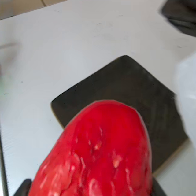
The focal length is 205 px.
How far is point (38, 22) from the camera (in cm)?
58.1
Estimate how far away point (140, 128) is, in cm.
9.4
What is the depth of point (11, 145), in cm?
36.7
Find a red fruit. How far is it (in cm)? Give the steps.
Pixel: (90, 164)
Edges: (34, 180), (151, 180)
Size in pixels = 151 − 34 = 117 px
Real size ≈ 4.6 cm
Depth = focal length × real size ÷ size in pixels = 205 × 4.6 ÷ 117 = 8.1 cm
